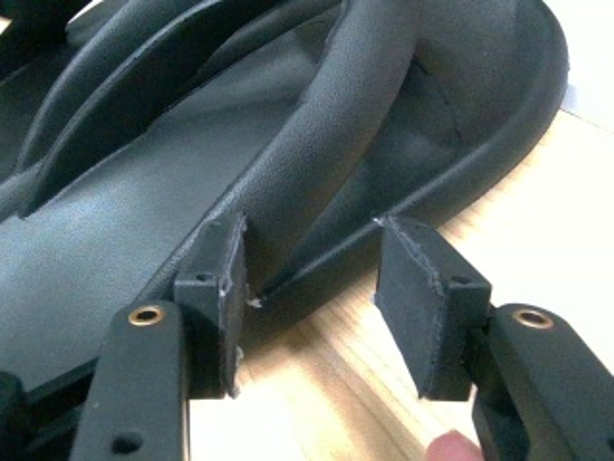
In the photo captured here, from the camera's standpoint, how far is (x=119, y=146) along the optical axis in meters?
0.188

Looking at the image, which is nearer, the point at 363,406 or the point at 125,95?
the point at 363,406

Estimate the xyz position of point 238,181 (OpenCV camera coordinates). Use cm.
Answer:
(-1.7, -1.2, 10.1)

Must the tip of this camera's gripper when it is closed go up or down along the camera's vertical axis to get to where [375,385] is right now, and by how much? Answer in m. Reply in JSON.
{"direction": "down", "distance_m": 0.040}

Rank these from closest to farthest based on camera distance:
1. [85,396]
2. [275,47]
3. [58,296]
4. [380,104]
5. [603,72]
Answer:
[85,396], [380,104], [58,296], [603,72], [275,47]

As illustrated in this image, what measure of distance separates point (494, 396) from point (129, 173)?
0.163 m

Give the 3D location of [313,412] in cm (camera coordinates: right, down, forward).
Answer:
(0.2, 5.4, 12.5)

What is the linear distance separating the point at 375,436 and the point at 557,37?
168 millimetres

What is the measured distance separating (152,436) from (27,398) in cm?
2.7

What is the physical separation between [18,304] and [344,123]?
0.141 meters

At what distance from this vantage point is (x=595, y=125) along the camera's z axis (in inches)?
6.74

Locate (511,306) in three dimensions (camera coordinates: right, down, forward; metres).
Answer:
(0.035, 0.013, 0.074)

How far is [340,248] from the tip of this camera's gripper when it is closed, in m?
0.017

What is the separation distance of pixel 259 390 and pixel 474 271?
0.082 meters

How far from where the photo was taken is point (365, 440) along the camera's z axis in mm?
120

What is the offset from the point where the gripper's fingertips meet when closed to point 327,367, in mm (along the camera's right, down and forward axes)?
(7, 37, 20)

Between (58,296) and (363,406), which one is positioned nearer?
(363,406)

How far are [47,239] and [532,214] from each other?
0.620 feet

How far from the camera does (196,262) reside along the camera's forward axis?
7.7 centimetres

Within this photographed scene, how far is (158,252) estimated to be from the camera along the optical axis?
0.155m

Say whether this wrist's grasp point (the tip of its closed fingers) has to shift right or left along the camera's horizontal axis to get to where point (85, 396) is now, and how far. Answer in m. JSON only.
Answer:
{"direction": "left", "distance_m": 0.035}

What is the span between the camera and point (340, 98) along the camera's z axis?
3.92 inches

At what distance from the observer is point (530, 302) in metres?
0.137

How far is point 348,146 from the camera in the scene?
0.104 m

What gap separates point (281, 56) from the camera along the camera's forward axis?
0.655 feet

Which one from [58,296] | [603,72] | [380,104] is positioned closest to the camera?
[380,104]

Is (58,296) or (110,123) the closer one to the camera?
(58,296)
